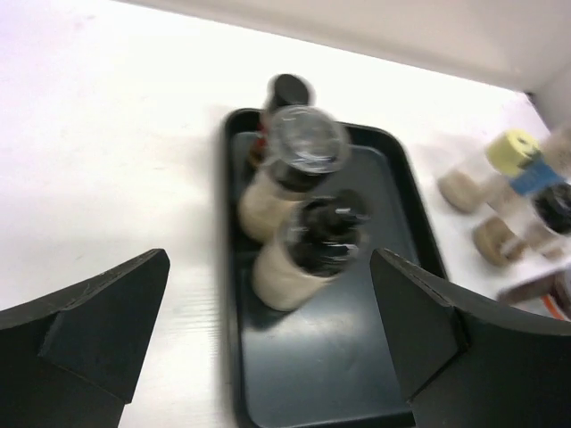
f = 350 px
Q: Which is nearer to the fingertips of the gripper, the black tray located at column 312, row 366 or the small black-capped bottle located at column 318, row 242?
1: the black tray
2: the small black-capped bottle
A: 2: the small black-capped bottle
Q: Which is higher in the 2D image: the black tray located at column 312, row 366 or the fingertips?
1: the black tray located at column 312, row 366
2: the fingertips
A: 2: the fingertips
